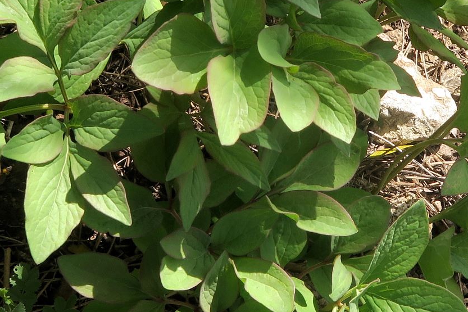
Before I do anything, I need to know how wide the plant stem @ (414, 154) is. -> approx. 0.007 metres
